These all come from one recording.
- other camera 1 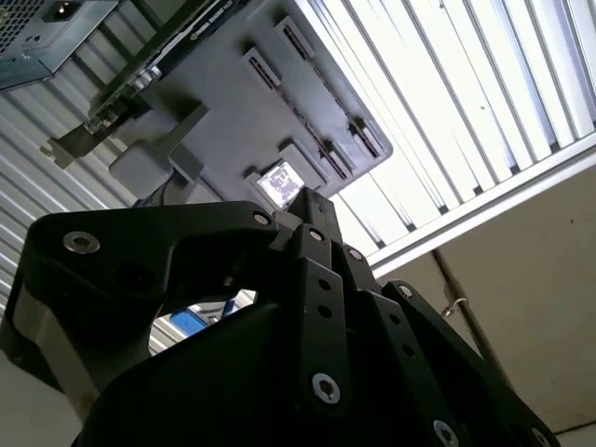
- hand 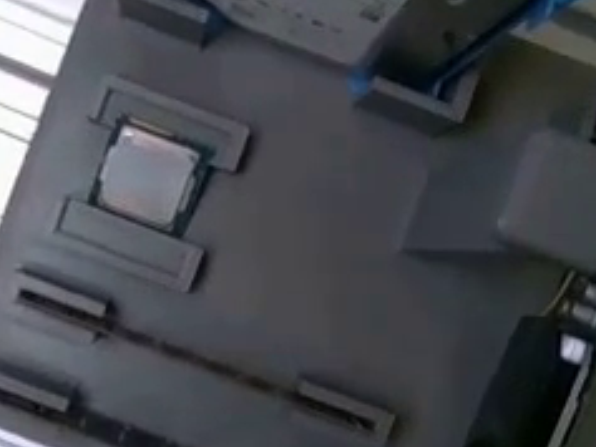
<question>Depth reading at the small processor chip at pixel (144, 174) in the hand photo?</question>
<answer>Its depth is about 36 cm.</answer>
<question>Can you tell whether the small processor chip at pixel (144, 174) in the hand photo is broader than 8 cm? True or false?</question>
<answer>false</answer>
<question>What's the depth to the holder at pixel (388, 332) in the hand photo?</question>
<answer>Roughly 37 cm.</answer>
